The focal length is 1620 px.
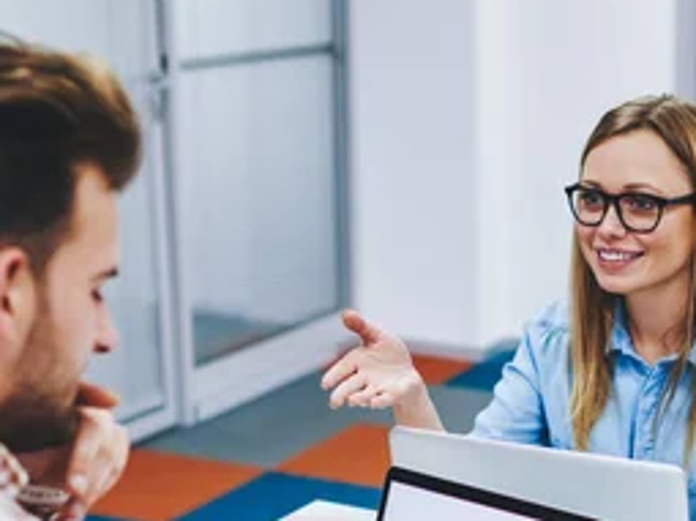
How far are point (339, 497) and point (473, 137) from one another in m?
1.74

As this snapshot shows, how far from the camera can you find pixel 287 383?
5.75m

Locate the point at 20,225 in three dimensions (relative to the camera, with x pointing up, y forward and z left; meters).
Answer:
(0.02, 1.14, 0.22)

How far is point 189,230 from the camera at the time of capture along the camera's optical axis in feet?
17.2

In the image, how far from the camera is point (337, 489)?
457cm

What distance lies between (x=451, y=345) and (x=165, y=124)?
4.88ft

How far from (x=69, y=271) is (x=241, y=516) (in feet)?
10.8

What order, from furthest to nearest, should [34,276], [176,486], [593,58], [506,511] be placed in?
[593,58]
[176,486]
[506,511]
[34,276]

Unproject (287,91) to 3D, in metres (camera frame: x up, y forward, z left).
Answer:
(0.59, 5.73, 0.21)

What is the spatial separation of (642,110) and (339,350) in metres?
3.87

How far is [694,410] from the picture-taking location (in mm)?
2145

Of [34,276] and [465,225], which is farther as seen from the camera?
[465,225]

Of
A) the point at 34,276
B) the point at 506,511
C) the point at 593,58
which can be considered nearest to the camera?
the point at 34,276

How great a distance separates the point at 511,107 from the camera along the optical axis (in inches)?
234

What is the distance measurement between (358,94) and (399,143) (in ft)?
0.79

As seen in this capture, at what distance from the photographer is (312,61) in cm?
586

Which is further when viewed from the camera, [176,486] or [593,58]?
[593,58]

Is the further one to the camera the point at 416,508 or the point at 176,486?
the point at 176,486

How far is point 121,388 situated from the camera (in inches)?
198

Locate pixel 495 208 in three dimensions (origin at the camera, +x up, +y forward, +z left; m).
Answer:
(0.19, 5.94, -0.54)

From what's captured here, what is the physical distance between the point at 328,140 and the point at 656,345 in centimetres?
381

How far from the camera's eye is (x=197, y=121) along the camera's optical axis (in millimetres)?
5290

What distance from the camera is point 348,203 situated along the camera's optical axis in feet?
20.0
